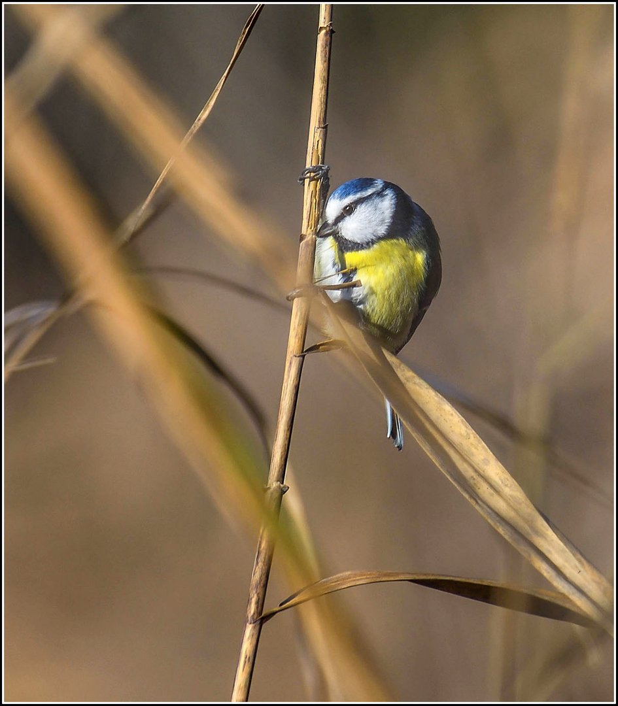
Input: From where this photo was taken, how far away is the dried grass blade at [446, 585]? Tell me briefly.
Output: 33.9 cm from the camera.
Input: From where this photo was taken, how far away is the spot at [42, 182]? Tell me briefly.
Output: 30.2 cm from the camera.
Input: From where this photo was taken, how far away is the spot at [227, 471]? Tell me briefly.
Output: 29.9 cm from the camera.
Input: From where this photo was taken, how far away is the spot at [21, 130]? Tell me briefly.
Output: 31.5 cm from the camera.
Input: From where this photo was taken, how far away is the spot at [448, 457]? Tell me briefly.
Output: 34.2 cm from the camera.
